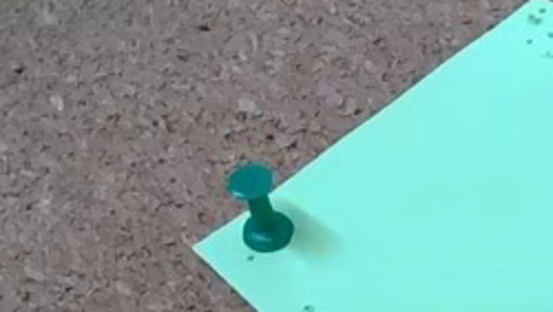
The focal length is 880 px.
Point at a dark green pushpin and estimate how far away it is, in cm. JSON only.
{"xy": [259, 209], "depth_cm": 12.7}
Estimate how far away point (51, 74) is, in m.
0.161
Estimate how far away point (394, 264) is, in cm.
12.5
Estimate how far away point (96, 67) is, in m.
0.160
